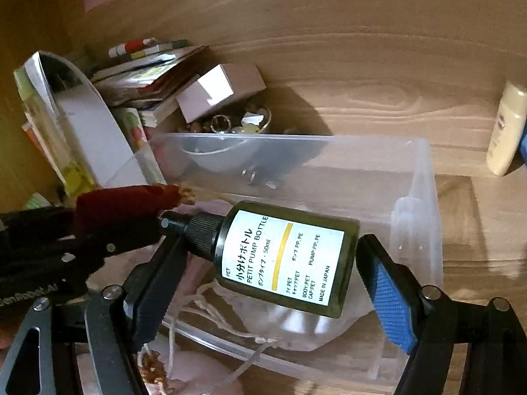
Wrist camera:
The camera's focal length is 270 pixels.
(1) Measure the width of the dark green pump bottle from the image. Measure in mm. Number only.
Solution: 37
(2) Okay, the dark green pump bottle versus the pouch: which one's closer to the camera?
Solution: dark green pump bottle
